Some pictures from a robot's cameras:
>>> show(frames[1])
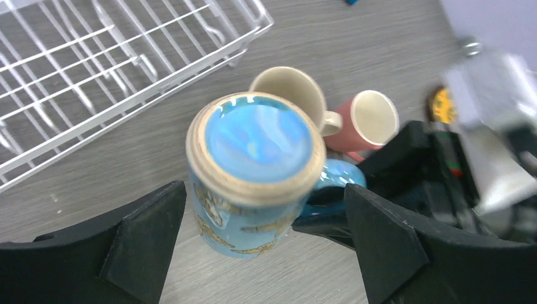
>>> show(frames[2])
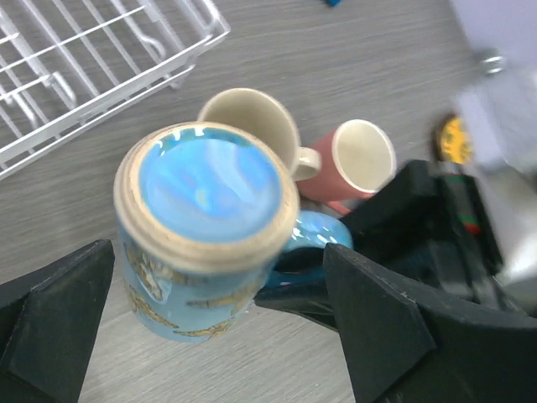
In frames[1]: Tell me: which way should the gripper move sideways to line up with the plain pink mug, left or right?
Right

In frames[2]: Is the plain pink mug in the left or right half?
Right

